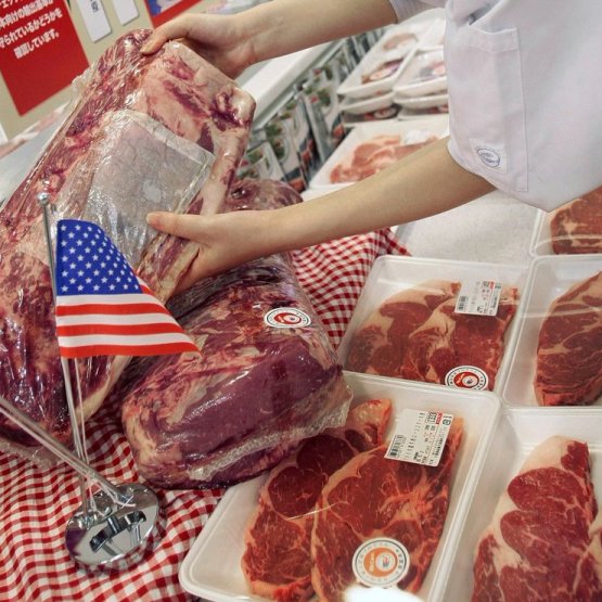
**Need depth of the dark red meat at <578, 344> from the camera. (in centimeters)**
120

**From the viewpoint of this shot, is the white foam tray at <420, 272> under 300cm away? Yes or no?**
yes

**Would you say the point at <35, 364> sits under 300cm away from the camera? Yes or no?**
yes

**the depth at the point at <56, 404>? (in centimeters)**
106

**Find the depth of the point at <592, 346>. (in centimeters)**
120

